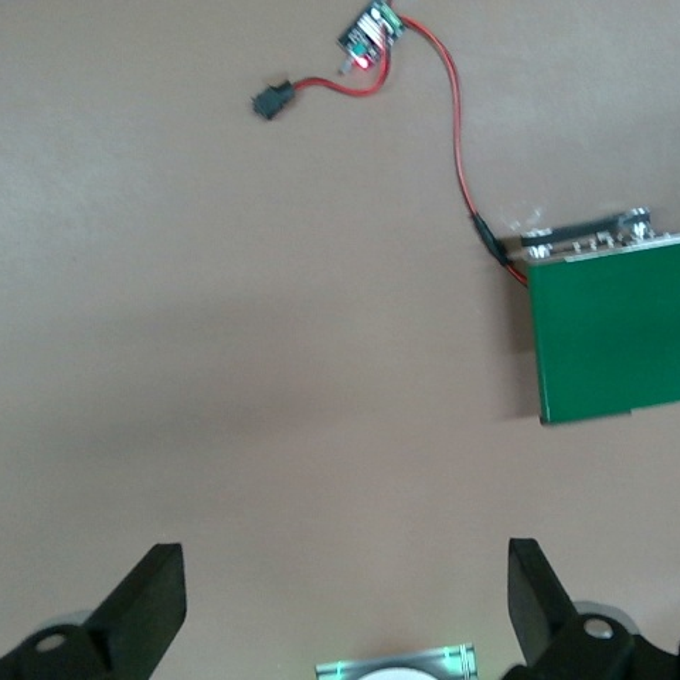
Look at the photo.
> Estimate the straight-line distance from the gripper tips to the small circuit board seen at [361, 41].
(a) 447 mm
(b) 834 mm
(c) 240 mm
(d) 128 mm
(a)
